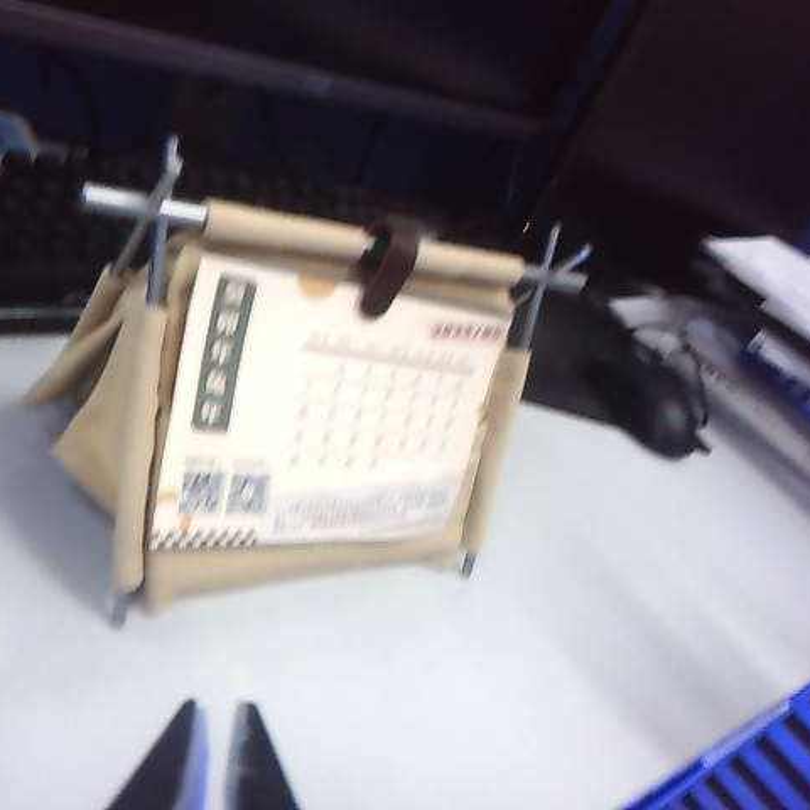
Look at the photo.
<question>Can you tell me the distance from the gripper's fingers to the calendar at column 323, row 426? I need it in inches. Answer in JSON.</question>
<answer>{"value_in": 9.1}</answer>
